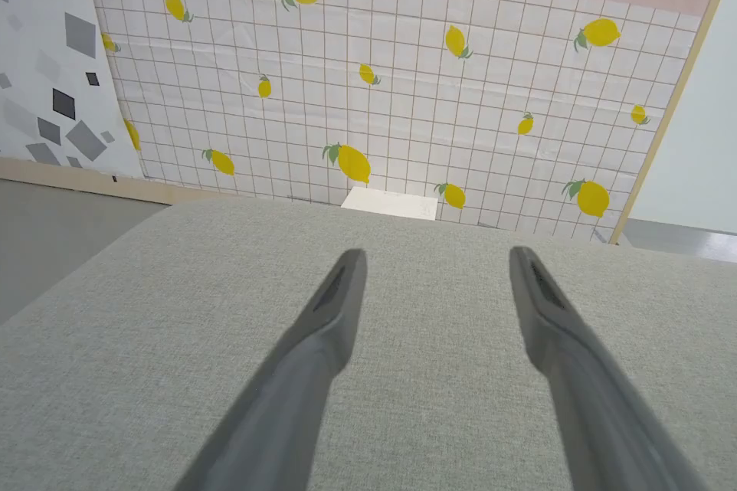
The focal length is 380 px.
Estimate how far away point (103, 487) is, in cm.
17.8
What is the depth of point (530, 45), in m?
0.752
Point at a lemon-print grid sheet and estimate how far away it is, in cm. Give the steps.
Pixel: (429, 109)
Opposite edges: (108, 53), (657, 126)
Size in the image = sqrt((657 - 108)^2 + (126 - 53)^2) = 554 px
Physical size ≈ 123.5 cm
Distance = focal length * physical size / size in the image = 380 * 123.5 / 554 = 84.7 cm
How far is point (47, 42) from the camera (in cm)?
82.3
